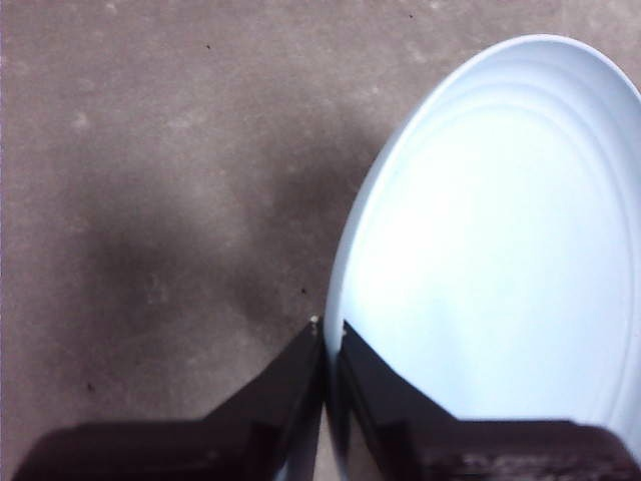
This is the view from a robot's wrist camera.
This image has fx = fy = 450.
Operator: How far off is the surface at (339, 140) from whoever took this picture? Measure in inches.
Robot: ~16.0 inches
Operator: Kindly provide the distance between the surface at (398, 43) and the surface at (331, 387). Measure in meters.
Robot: ~0.445 meters
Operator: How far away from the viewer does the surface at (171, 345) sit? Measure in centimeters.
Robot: ~29.7 centimeters
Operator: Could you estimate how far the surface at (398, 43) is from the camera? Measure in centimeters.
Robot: ~48.2 centimeters
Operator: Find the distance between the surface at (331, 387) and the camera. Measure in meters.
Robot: ~0.119 meters
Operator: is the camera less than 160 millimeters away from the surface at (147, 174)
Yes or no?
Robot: No
